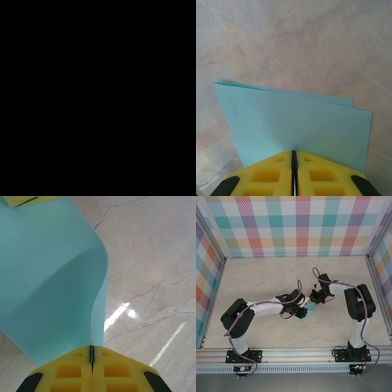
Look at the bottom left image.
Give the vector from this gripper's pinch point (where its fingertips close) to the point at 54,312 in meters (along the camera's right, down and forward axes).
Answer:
(-0.030, -0.022, 0.027)

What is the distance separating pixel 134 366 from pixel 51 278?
0.083 metres

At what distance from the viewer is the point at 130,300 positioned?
0.148 meters

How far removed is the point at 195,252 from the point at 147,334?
0.108m

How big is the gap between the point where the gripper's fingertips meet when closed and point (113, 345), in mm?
52

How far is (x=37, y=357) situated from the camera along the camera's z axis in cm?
11.5

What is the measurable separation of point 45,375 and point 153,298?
126 mm

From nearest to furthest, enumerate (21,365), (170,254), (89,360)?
(89,360) < (21,365) < (170,254)

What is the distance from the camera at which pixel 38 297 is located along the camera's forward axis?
11.5 centimetres

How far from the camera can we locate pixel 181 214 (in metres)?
0.172

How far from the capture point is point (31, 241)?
0.370ft

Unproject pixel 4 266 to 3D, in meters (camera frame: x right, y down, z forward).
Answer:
(-0.063, -0.019, 0.106)

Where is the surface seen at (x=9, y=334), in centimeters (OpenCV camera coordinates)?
(-6.1, 2.8, 10.7)

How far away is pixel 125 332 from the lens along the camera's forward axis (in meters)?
0.146

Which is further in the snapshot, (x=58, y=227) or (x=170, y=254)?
(x=170, y=254)

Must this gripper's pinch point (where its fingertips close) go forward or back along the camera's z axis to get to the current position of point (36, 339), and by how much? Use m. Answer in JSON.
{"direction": "forward", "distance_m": 0.022}

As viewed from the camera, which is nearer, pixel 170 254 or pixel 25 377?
pixel 25 377

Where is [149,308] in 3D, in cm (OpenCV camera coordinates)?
(5.0, 1.4, 15.7)

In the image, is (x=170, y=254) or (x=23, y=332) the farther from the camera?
(x=170, y=254)

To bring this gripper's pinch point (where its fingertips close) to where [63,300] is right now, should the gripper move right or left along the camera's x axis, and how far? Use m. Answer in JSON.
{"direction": "left", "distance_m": 0.023}

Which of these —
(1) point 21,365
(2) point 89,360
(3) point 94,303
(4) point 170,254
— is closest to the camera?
(2) point 89,360

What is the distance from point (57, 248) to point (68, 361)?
84 mm

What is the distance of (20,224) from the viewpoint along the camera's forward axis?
109mm

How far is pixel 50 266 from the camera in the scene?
118mm

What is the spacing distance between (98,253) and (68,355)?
0.087 m

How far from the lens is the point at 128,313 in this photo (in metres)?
0.147

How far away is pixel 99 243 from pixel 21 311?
0.266 feet
